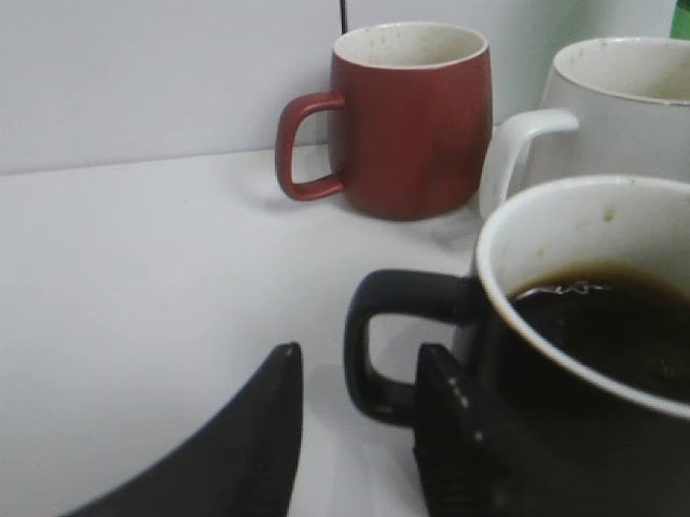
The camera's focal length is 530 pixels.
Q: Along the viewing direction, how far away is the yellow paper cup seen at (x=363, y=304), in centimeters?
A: Yellow paper cup not visible
Q: i need the depth for the black cup seen at (x=588, y=355)
Answer in centimeters.
A: 14.7 cm
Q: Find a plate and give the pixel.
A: Not visible
